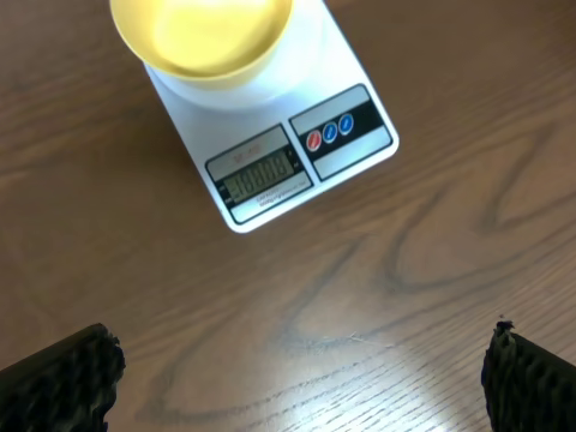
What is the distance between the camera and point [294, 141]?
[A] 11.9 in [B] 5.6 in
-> A
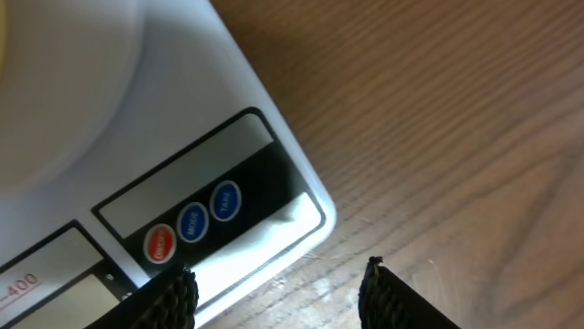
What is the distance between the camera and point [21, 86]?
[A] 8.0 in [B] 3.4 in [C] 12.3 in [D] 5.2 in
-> B
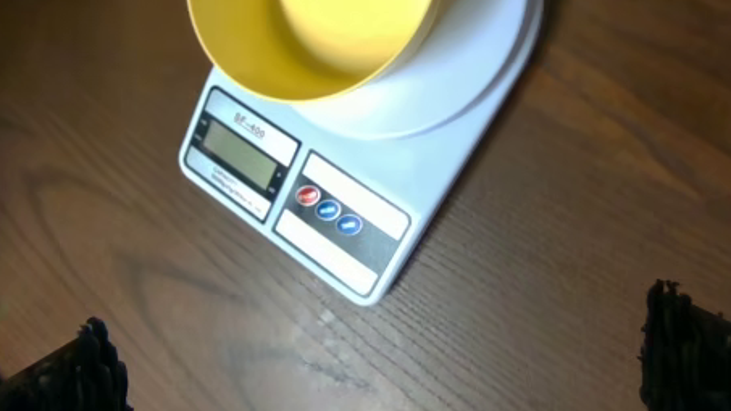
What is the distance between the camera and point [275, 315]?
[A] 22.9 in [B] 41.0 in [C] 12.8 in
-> C
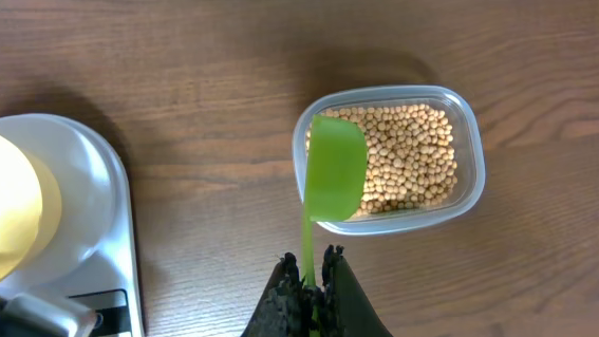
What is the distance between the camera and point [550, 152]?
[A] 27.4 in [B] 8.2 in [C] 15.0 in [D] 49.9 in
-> C
